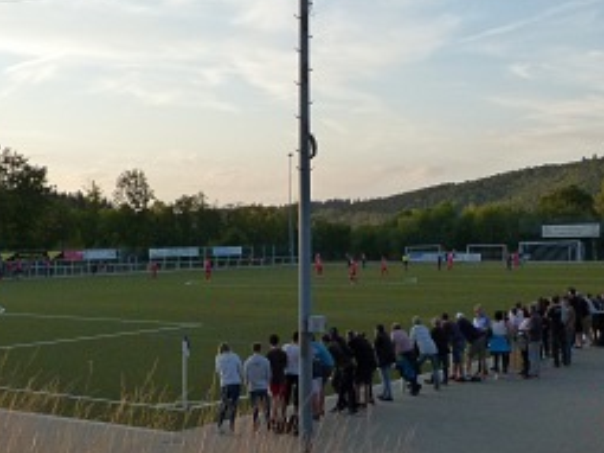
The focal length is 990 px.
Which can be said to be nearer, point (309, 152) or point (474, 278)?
point (309, 152)

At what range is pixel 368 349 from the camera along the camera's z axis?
18716mm

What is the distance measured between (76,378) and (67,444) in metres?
15.1

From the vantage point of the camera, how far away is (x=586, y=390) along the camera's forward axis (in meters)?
20.8

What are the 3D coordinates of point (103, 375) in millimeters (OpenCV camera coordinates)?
(-4358, 3279, 21747)

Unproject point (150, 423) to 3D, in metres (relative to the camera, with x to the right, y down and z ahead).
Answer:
(-2.48, 3.23, 16.25)

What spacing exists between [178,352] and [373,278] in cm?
3986

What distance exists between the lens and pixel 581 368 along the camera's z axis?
24213 mm

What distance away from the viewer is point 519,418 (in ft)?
57.6

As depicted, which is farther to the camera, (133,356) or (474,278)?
(474,278)

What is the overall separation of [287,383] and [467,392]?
18.0ft

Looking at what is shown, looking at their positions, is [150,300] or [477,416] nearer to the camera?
[477,416]

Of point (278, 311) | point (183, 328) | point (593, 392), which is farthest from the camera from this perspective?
point (278, 311)

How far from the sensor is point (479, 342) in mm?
22217

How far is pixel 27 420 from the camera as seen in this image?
8693mm

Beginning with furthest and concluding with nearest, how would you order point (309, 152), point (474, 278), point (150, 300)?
point (474, 278) → point (150, 300) → point (309, 152)

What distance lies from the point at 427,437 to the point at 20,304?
3101cm

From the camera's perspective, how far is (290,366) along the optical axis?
1696 centimetres

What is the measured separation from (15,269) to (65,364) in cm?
4874

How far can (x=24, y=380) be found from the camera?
19.8 meters

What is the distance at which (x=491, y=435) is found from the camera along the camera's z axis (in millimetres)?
16022

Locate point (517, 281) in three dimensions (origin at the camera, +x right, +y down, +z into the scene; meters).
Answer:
(12.74, 3.25, 58.80)

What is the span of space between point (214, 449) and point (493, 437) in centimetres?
977
